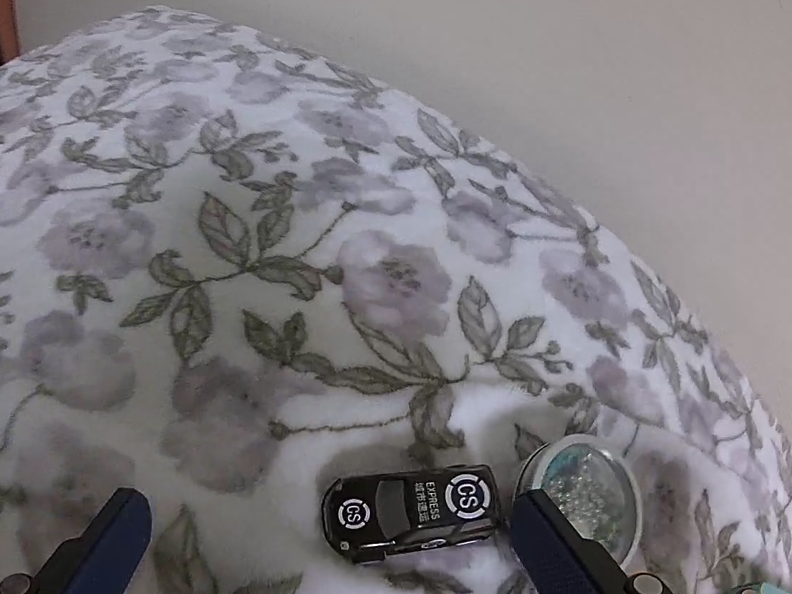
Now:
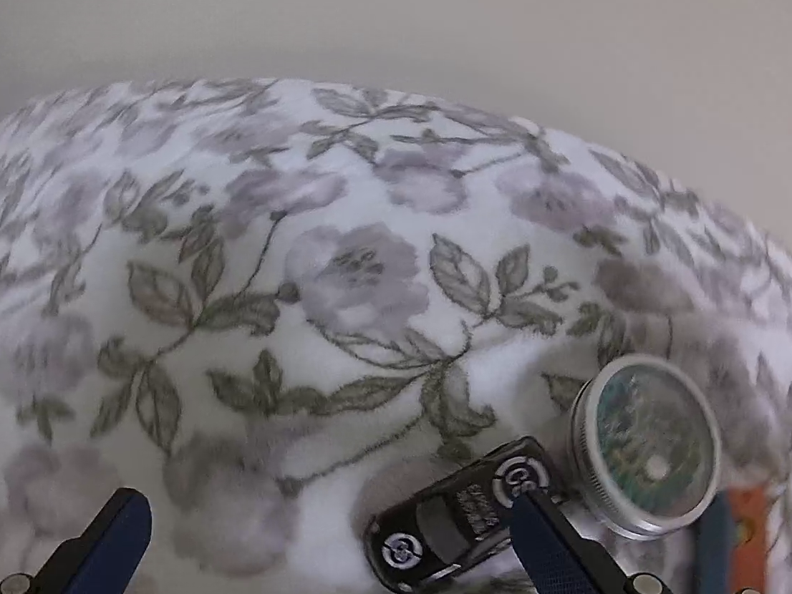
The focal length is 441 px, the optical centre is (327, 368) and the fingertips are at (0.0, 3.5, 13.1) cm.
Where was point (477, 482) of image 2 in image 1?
[434, 481]
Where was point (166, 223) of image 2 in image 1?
[251, 172]
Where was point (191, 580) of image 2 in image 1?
[167, 475]
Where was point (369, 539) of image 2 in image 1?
[329, 495]
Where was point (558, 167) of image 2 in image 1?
[597, 263]
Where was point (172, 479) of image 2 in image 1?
[181, 387]
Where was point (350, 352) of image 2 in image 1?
[368, 342]
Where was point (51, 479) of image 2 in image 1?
[69, 348]
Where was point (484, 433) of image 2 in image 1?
[450, 450]
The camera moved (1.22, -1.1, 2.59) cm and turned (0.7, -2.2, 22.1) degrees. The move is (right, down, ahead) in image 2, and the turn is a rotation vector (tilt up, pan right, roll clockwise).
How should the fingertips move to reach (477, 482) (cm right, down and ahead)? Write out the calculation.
In image 1: (434, 481)
Lens distortion: too large to triangulate
Estimated depth ≈ 12.8 cm
Right of the camera ≈ 4.6 cm
Down from the camera ≈ 3.6 cm
From the fingertips = (right, down, depth) - fingertips = (4.6, 3.6, 12.8) - (0.0, 3.5, 13.1) = (4.6, 0.1, -0.3) cm
Between the fingers? maybe
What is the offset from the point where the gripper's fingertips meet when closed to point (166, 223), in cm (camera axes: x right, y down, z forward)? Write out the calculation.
In image 1: (251, 172)
Lens distortion: significant, but it mostly cancels in the depth
With the camera's turn undone = (251, 172) rotated by (-0.7, 2.2, -22.1) degrees = (202, 219)
Shift in x = 202 - 166 = 36 px
Pixels from centre = 202 - 327 = -125 px
Depth = (focal length * move right - pixels from centre * move ahead) / shift = (441 * 1.22 - (-125) * 2.59) / 36 = (538.02 - (-323.75)) / 36 = 861.77 / 36 = 23.9 cm
Right of the camera ≈ -9.6 cm
Down from the camera ≈ -8.6 cm
From the fingertips = (right, down, depth) - fingertips = (-9.6, -8.6, 23.9) - (0.0, 3.5, 13.1) = (-9.6, -12.1, 10.8) cm
Between the fingers? no
